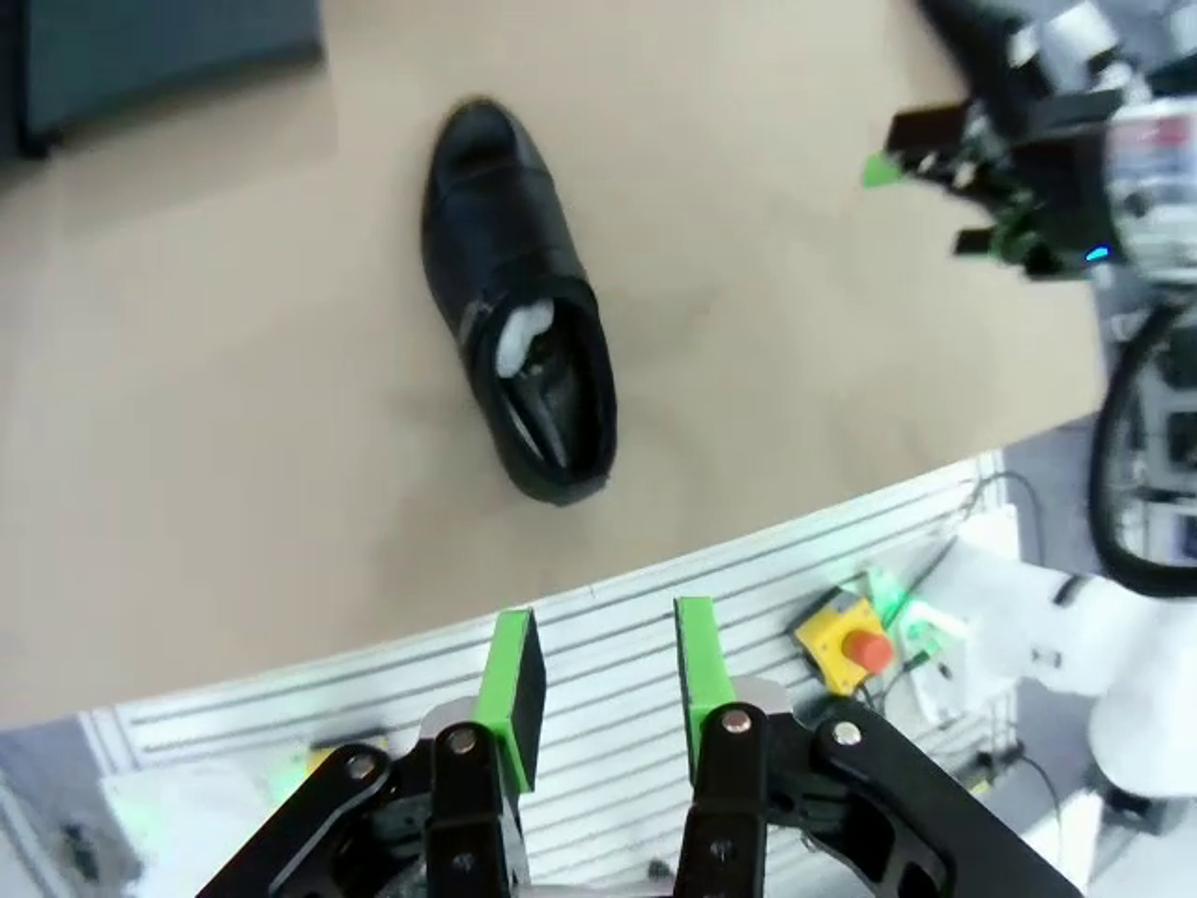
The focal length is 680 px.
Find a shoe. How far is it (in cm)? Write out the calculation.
Position in the image: (515, 373)
Endpoints: (452, 327), (587, 277)
Size in pixels = √((587 − 452)² + (327 − 277)²) = 144 px
Real size ≈ 8.6 cm
Depth = focal length × real size / size in pixels = 680 × 8.6 / 144 = 40.6 cm
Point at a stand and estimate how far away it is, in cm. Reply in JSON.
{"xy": [171, 55], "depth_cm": 31.3}
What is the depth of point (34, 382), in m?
0.356
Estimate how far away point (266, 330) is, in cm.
40.4
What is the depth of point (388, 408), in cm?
42.8
